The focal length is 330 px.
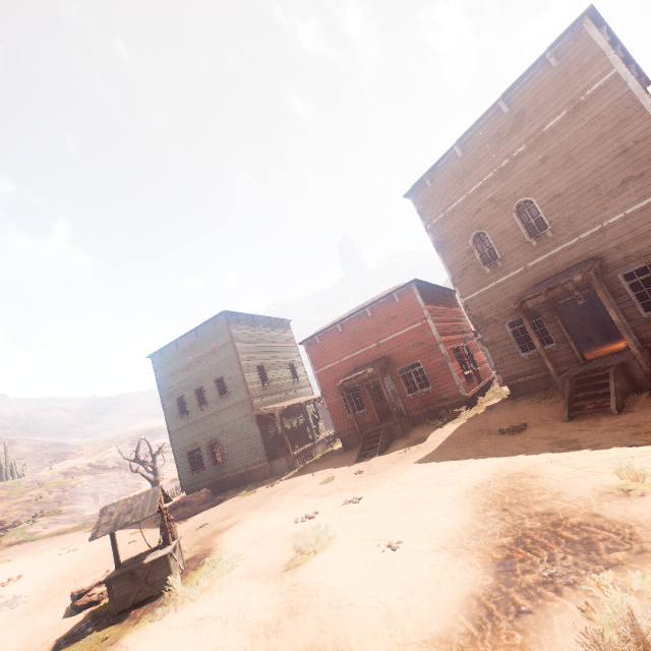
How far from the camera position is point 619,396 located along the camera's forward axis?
8664 mm

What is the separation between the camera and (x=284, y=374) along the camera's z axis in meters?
25.3

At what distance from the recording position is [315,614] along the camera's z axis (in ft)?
15.4

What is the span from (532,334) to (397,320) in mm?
6897

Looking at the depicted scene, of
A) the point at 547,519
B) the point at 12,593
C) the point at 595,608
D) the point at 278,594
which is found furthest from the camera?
the point at 12,593

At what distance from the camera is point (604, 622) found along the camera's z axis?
9.15 ft

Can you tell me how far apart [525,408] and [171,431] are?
22.6 m

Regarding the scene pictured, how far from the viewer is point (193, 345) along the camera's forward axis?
23.3 metres

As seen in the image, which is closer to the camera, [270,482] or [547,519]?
[547,519]

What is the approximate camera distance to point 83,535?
18578 mm

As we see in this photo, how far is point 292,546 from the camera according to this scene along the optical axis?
296 inches

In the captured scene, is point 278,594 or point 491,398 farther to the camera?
point 491,398

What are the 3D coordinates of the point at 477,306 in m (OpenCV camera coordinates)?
(6.79, -0.84, 14.54)

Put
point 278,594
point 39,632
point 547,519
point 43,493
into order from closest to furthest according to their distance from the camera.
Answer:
point 547,519 → point 278,594 → point 39,632 → point 43,493

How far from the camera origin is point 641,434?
6.58 meters

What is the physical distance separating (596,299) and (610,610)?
17.9 meters

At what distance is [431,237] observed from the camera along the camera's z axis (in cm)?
1583

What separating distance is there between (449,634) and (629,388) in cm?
934

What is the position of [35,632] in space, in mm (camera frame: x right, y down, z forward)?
(-7605, 8031, 8523)

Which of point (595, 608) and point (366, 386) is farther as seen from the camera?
point (366, 386)

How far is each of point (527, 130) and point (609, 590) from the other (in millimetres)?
13963

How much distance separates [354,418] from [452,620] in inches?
515

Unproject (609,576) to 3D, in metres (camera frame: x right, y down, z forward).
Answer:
(2.86, 2.53, 3.28)
